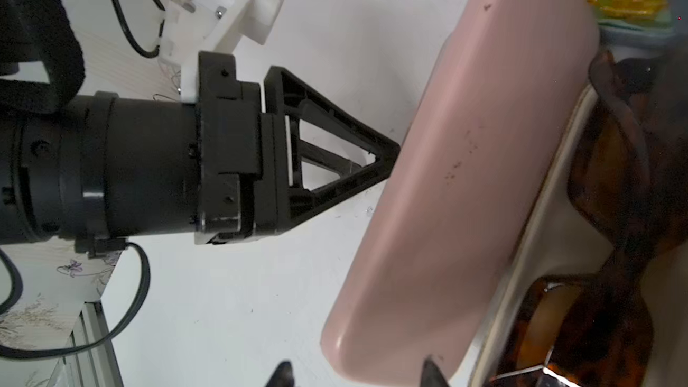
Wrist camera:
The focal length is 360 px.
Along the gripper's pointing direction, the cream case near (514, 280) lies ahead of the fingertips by 0.062 m.
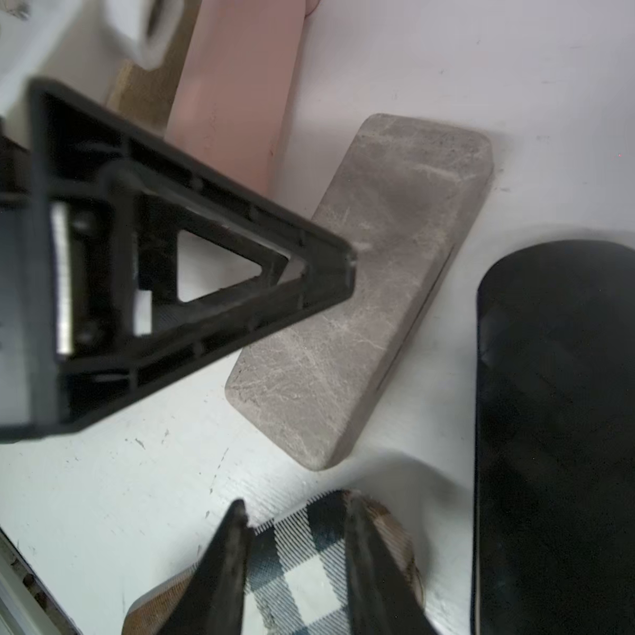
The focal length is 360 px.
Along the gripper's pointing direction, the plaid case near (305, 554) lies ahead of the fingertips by 0.024 m.
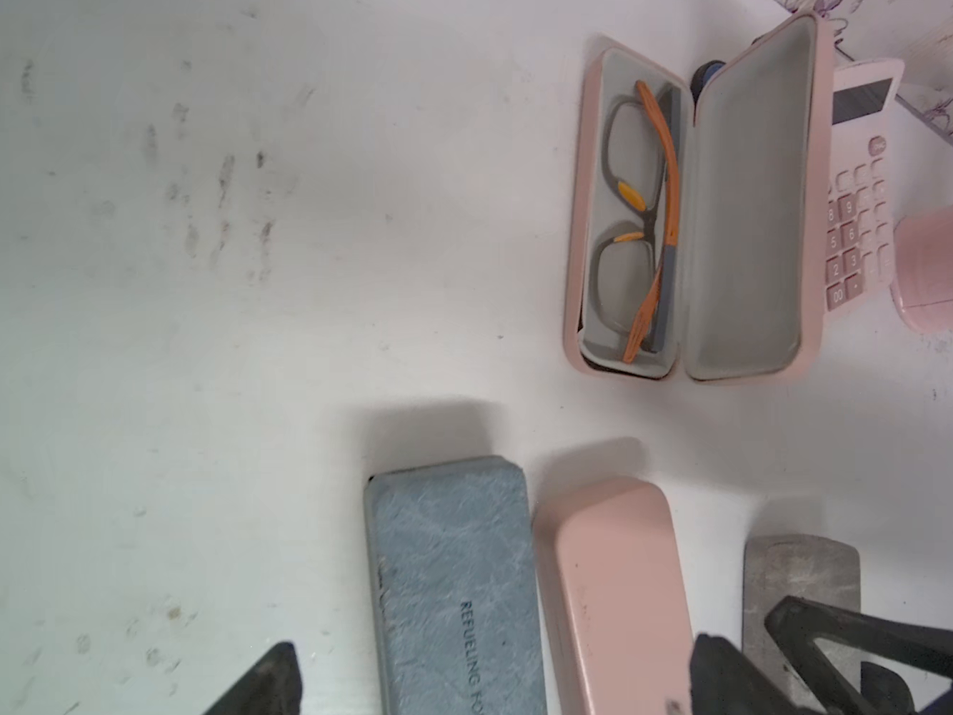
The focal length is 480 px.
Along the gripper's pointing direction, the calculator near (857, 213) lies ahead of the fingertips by 0.287 m.
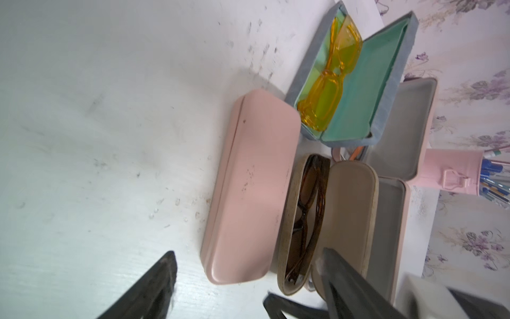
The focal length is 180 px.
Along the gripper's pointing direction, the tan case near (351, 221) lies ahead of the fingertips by 0.089 m.
